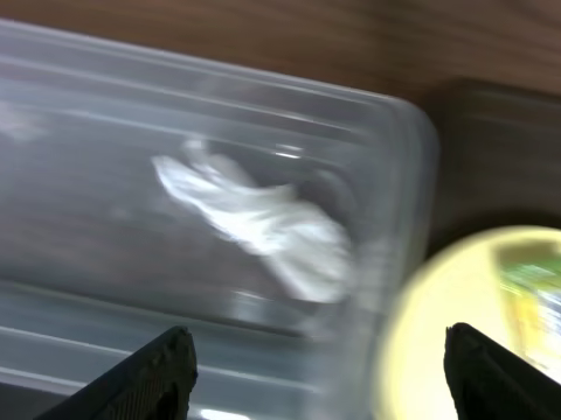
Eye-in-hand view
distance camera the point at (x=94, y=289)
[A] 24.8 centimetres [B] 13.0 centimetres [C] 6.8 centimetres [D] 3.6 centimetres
[A] 24.8 centimetres

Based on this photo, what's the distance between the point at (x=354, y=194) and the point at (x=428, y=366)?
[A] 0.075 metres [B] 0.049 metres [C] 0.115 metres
[C] 0.115 metres

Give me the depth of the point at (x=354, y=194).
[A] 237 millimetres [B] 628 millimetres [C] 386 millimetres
[A] 237 millimetres

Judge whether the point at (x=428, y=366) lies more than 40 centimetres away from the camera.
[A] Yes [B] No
[B] No

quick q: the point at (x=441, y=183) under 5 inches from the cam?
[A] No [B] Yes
[A] No

